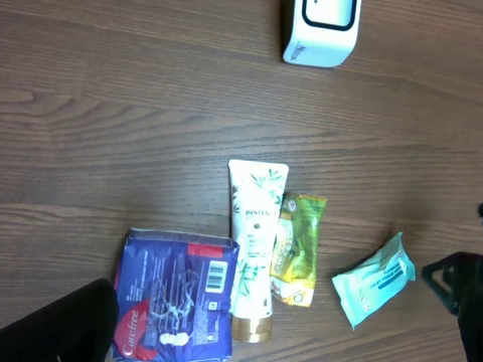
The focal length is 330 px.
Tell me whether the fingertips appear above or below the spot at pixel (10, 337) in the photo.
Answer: Above
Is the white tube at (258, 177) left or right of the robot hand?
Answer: Left
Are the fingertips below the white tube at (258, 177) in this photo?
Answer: Yes
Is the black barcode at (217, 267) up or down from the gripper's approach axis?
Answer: Down
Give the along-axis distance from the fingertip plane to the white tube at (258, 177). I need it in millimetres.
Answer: Approx. 303 mm
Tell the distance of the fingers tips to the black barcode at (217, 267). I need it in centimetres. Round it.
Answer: Approx. 27 cm
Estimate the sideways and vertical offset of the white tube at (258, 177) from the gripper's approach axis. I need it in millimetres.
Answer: Left by 32 mm / down by 105 mm
